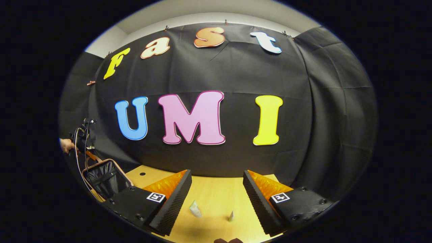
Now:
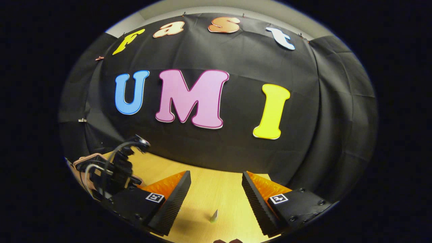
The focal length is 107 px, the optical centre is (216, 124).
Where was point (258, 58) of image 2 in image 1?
[247, 71]
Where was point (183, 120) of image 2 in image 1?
[189, 140]
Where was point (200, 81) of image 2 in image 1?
[198, 103]
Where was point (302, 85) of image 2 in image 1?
[293, 88]
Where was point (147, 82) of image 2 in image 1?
[148, 108]
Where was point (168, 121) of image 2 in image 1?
[175, 143]
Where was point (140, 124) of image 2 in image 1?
[149, 147]
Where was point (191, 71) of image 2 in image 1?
[188, 94]
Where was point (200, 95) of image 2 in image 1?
[200, 116]
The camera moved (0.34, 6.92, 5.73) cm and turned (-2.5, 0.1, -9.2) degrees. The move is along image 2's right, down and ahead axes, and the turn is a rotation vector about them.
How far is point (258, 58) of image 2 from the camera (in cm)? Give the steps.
In image 1: (247, 71)
Lens distortion: too large to triangulate
Estimated depth ≈ 43.5 cm
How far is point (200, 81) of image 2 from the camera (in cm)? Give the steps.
In image 1: (198, 103)
Lens distortion: too large to triangulate
Estimated depth ≈ 47.0 cm
